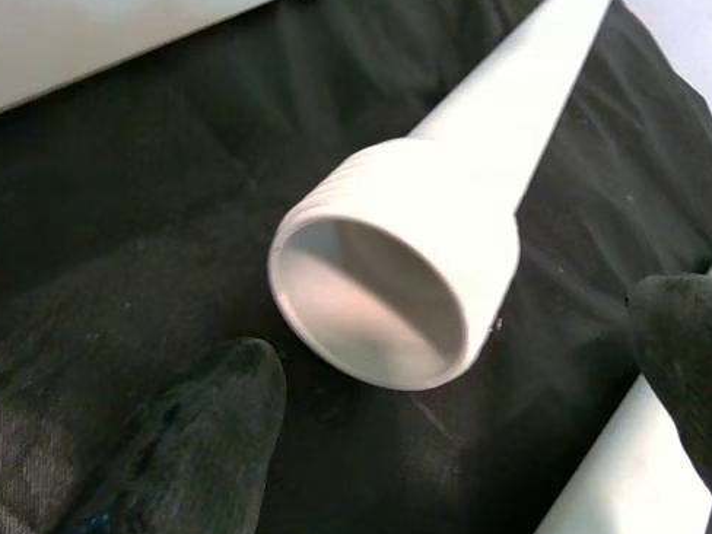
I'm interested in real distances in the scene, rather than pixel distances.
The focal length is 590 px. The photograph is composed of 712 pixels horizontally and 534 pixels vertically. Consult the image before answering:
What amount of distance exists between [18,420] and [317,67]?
0.135m

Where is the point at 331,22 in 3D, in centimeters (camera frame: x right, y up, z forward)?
(-0.8, 8.7, 21.0)

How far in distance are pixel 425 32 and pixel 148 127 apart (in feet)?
0.442

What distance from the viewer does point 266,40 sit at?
187mm

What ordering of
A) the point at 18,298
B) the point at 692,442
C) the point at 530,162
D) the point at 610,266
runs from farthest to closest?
the point at 610,266, the point at 530,162, the point at 18,298, the point at 692,442

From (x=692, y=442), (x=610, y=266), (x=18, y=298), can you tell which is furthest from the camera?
(x=610, y=266)

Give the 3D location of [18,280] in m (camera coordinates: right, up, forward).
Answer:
(-0.066, -0.003, 0.120)

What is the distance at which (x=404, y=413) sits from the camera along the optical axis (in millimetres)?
152

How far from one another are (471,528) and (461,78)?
0.553 ft

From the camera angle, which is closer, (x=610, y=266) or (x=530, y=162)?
(x=530, y=162)

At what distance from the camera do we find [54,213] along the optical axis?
0.426ft

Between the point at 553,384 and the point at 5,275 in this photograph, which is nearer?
the point at 5,275

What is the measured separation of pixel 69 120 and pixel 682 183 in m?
0.297

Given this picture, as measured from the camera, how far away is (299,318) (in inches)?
5.34

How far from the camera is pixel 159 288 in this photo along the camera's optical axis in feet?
0.442

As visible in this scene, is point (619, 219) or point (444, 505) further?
point (619, 219)

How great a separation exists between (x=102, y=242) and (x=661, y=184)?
0.889ft

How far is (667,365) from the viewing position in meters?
0.083

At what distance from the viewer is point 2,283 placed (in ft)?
0.390

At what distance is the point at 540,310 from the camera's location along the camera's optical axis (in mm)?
199

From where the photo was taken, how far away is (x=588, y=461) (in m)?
0.153

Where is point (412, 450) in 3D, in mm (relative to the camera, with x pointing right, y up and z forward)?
(14, -46, 148)
